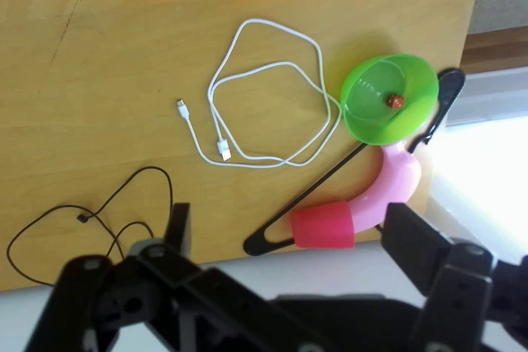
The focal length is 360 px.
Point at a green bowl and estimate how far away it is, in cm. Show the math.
Position in the image: (401, 75)
Endpoints: (383, 56), (397, 141)
Apparent span = sqrt((397 - 383)**2 + (141 - 56)**2) = 86 px
Physical span ~ 11.7 cm
Distance = focal length * physical span / apparent span = 360 * 11.7 / 86 = 49.0 cm
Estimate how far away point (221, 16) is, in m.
0.43
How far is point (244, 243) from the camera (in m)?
0.62
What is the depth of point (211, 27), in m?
0.43
